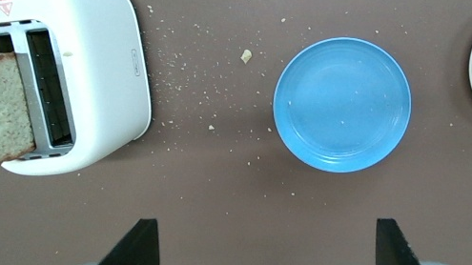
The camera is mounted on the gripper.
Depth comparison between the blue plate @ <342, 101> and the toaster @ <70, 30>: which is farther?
blue plate

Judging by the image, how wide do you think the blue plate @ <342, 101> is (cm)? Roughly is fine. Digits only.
20

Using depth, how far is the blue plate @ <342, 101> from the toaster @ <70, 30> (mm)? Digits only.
357

